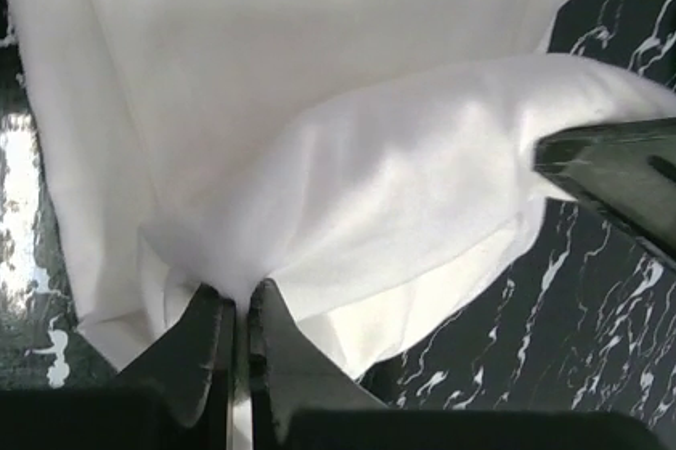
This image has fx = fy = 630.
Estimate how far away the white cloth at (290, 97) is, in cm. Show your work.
Actual span ≈ 21.0 cm
Opposite edges: (31, 97), (673, 97)
Span in the image = 673 - 31 = 642 px
Distance from the camera = focal length · actual span / span in the image = 630 · 21.0 / 642 = 20.6 cm
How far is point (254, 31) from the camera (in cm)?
21.9
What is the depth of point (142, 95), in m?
0.21
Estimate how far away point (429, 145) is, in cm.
18.0
